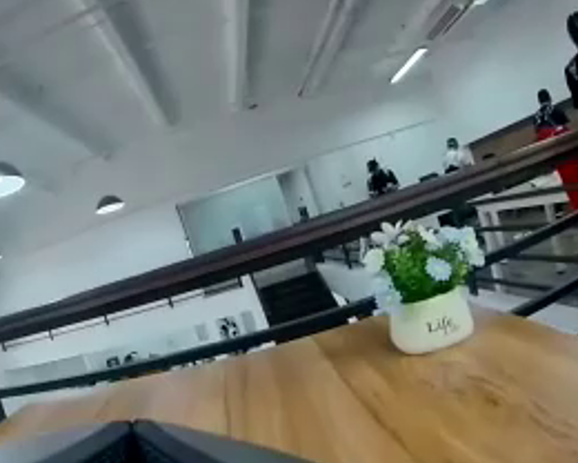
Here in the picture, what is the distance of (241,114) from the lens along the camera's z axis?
21.395 feet

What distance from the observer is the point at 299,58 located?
18.484 feet

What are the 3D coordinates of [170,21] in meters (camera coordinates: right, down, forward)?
(-1.195, -2.541, 3.545)

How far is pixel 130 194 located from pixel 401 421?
6.59m

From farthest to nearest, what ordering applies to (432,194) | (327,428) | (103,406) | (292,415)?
(432,194)
(103,406)
(292,415)
(327,428)

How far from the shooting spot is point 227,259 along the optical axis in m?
0.80

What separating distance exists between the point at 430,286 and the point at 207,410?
375 mm

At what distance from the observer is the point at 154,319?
6088 millimetres

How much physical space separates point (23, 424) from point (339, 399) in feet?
2.00

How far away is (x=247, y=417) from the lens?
0.45m

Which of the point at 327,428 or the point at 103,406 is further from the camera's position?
the point at 103,406

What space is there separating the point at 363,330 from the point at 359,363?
14.6cm

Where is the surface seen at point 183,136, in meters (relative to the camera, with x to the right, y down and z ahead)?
(-1.936, -1.878, 6.292)

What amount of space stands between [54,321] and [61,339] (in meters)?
6.39

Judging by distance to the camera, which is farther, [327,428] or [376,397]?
[376,397]

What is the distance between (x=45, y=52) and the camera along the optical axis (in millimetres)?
2795

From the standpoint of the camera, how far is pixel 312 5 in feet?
14.01

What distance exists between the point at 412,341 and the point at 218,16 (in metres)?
4.47

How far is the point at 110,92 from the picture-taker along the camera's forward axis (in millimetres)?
4263

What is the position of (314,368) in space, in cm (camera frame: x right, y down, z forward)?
(5.3, 22.6, 57.1)

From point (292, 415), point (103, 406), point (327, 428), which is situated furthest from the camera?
point (103, 406)

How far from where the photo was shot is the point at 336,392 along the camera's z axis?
0.48m
